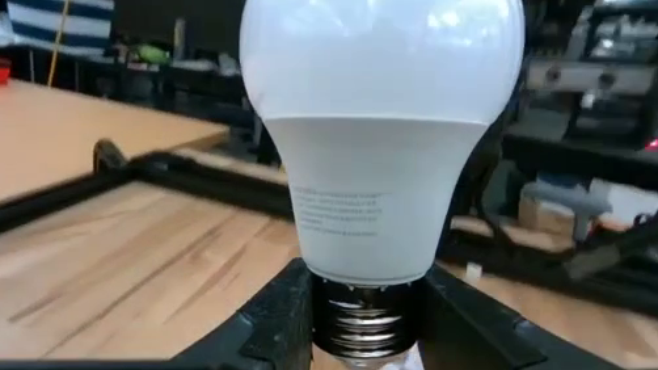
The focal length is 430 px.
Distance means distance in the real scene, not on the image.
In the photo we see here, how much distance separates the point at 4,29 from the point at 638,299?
2713mm

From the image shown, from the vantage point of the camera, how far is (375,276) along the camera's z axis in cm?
8.9

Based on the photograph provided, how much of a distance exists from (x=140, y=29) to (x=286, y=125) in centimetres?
254.1

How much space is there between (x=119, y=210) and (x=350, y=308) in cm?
41.4

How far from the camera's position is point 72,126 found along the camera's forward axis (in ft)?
2.380

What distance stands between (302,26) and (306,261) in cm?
5.0

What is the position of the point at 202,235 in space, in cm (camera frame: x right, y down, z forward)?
(-12.8, 5.1, 42.1)

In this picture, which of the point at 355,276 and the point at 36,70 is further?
the point at 36,70

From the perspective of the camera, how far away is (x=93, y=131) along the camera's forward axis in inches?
28.38

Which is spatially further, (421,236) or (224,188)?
(224,188)

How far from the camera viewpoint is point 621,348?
365 millimetres

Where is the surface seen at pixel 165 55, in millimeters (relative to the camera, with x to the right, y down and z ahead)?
(-855, -673, 2210)

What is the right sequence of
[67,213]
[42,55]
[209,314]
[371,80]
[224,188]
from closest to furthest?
[371,80] < [209,314] < [67,213] < [224,188] < [42,55]

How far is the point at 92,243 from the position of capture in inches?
14.41

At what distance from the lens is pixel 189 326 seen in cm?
28.8

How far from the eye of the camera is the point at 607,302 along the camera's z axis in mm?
430

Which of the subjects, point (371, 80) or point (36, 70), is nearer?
point (371, 80)

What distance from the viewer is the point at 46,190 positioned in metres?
0.416

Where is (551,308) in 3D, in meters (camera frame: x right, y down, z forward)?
(0.212, 0.119, 0.406)

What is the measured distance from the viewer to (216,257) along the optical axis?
0.384 m

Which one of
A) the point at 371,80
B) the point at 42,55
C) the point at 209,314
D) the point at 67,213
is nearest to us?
the point at 371,80

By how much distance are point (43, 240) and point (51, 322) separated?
120mm

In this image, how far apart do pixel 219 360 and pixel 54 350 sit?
0.826 feet
